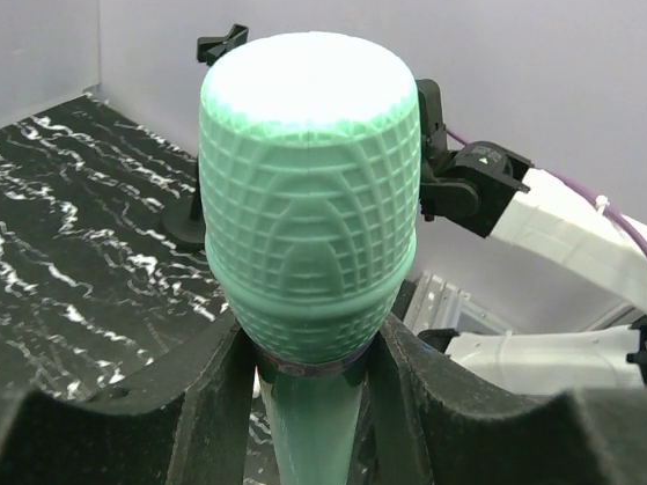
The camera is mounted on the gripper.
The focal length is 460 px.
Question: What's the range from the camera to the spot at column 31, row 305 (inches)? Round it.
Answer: Somewhere near 22 inches.

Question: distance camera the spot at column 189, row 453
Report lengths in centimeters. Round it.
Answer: The depth is 6 centimeters.

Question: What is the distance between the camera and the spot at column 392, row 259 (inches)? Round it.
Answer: Roughly 3 inches from the viewpoint.

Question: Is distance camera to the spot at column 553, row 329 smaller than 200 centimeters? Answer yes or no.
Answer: yes

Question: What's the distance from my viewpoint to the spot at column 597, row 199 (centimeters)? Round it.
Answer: Close to 39 centimeters.

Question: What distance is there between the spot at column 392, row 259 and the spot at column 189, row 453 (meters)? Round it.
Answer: 0.05 meters

